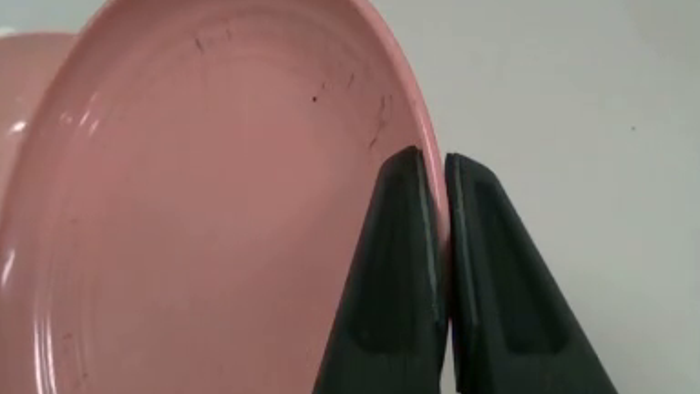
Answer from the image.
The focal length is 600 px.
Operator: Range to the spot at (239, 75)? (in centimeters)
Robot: Somewhere near 18 centimeters.
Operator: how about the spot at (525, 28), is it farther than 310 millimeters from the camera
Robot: yes
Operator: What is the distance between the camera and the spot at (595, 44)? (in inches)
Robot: About 21 inches from the camera.
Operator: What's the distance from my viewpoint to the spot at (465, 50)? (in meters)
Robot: The spot at (465, 50) sits about 0.55 meters away.
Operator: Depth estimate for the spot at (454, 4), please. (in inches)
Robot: Somewhere near 22 inches.
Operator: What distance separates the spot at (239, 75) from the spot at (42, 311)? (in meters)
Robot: Somewhere around 0.10 meters.
